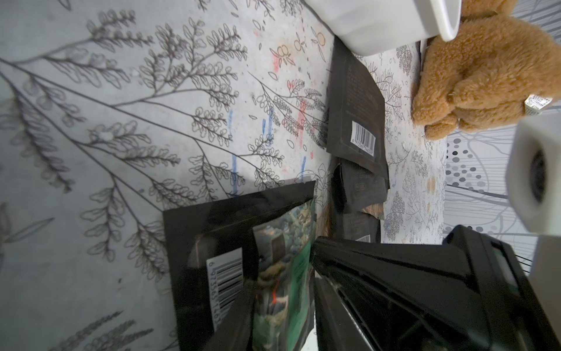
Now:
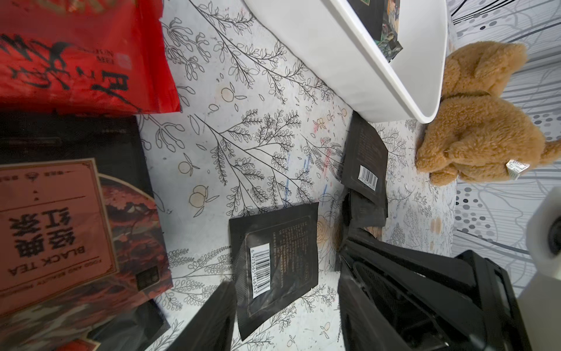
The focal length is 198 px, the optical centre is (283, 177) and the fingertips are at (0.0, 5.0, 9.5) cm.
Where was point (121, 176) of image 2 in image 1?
out of view
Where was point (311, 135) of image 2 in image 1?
[271, 76]
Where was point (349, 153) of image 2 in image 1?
[334, 105]
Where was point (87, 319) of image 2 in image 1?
out of view
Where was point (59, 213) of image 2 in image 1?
out of view
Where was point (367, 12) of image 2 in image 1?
out of view
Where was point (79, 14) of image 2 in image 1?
out of view
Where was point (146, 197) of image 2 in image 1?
out of view
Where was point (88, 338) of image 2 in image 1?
out of view
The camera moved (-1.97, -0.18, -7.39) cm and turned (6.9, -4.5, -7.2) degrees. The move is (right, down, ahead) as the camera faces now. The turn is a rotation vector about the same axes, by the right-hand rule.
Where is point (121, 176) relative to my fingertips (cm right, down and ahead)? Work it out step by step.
Same point in image 1: out of view, so can't triangulate
Depth ≈ 9.7 cm
Right of the camera = (x − centre x) × depth ÷ focal length = (121 − 283) × 9.7 ÷ 198 = -7.9 cm
Down from the camera = (y − centre y) × depth ÷ focal length = (176 − 177) × 9.7 ÷ 198 = 0.0 cm
Offset = (right, down, depth) − fingertips = (-7.9, 0.0, 9.7) − (0.0, 5.0, 9.5) = (-7.9, -5.0, 0.2) cm
Between the fingers? no
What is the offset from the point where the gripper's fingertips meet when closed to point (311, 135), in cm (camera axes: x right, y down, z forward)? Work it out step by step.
Same point in image 1: (271, 76)
Lens distortion: small
Corrected for the turn = (271, 76) rotated by (-6.9, 4.5, 7.2) degrees = (297, 105)
Shift in y = 105 − 135 = -30 px
Pixels from centre = 105 − 177 = -72 px
Depth = (focal length × move down − pixels from centre × move ahead) ÷ shift = (198 × (-0.18) − (-72) × (-7.39)) ÷ (-30) = (-35.64 − 532.08) ÷ (-30) = -567.72 ÷ (-30) = 18.9 cm
Right of the camera ≈ 2.7 cm
Down from the camera ≈ -3.7 cm
Offset = (right, down, depth) − fingertips = (2.7, -3.7, 18.9) − (0.0, 5.0, 9.5) = (2.7, -8.7, 9.4) cm
Between the fingers? no
